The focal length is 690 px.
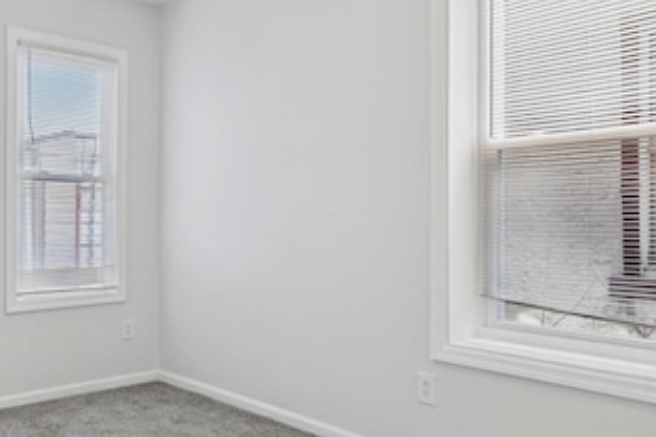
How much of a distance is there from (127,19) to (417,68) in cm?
222

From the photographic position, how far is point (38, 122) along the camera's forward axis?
3.92m

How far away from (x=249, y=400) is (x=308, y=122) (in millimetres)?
1589

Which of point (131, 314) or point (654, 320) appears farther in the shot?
point (131, 314)

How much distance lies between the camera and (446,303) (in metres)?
2.90

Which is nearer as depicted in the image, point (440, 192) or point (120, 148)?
point (440, 192)

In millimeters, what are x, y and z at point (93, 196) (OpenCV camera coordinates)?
(-1494, -141, 4207)

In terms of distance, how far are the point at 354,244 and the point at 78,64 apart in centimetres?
214

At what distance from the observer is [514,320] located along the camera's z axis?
9.56ft

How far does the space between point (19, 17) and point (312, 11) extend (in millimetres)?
1718

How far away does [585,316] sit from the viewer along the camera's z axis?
2.66m

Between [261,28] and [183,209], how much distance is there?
127 centimetres

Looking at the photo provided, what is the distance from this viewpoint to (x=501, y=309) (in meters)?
2.96

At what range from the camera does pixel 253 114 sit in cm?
383

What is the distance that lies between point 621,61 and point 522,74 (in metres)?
0.39

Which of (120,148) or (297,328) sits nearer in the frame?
(297,328)

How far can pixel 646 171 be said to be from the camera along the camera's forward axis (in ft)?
8.31

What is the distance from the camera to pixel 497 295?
2922mm

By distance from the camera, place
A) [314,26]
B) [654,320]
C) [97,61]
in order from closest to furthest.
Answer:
[654,320]
[314,26]
[97,61]

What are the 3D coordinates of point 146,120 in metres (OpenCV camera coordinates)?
(-1.22, -0.65, 4.44)

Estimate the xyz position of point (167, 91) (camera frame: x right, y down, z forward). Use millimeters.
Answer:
(-1076, -846, 4453)

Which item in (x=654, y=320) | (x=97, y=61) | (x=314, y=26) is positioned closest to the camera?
(x=654, y=320)

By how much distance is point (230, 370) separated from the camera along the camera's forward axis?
3992mm
